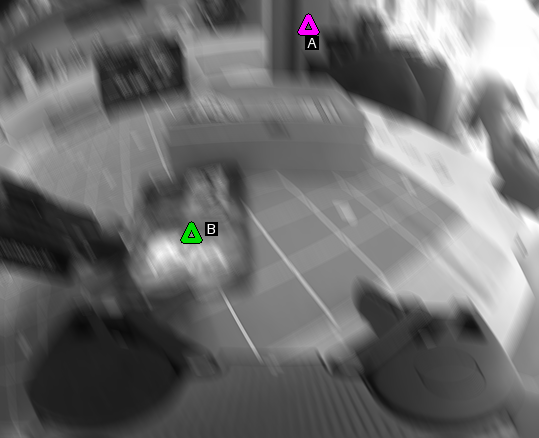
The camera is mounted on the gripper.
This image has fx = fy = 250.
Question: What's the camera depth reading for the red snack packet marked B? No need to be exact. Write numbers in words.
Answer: eighteen centimetres

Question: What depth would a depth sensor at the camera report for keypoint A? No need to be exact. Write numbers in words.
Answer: two hundred forty-three centimetres

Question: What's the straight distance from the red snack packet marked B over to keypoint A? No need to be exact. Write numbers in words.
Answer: three hundred fifty centimetres

